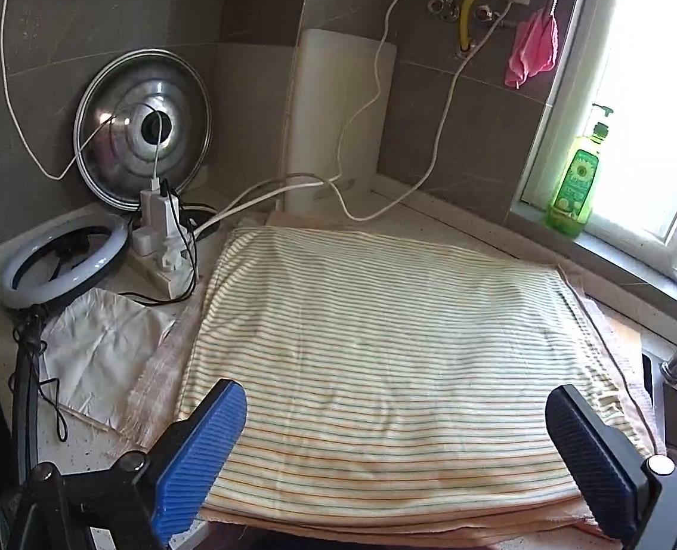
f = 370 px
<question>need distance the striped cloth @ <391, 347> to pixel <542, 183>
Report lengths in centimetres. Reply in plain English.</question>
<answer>approx 58.5 cm</answer>
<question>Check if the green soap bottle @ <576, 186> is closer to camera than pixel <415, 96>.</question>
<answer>Yes.</answer>
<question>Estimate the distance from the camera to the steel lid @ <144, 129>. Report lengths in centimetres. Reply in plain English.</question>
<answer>Somewhere near 55.1 cm.</answer>
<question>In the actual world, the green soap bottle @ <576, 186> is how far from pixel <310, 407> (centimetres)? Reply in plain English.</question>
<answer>Around 63.8 cm, point to point.</answer>
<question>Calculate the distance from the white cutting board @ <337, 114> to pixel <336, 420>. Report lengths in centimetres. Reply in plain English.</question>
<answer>54.5 cm</answer>
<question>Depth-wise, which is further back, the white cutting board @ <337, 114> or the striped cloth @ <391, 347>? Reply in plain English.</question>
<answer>I'd go with the white cutting board.</answer>
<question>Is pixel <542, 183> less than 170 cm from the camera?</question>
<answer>Yes.</answer>
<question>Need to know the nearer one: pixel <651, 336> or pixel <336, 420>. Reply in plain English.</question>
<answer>It looks like pixel <336, 420> is nearer.</answer>
